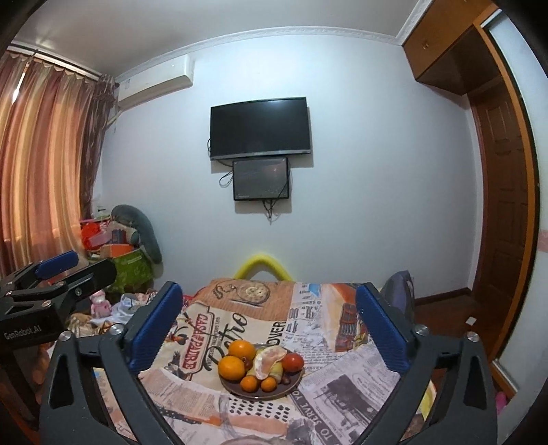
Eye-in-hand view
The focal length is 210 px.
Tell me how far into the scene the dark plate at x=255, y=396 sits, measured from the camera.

I'd say 0.332 metres.

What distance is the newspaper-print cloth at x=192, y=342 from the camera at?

0.518 metres or so.

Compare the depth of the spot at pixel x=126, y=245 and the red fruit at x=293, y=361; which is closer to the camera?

The red fruit at x=293, y=361 is nearer.

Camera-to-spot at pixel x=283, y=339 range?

About 0.562 metres.

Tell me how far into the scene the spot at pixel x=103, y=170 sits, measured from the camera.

It's about 1.694 metres away.

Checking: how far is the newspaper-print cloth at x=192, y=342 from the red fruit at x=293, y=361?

My estimate is 0.299 metres.

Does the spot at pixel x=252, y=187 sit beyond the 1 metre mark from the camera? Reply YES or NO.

YES

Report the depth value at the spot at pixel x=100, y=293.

0.802 metres from the camera.

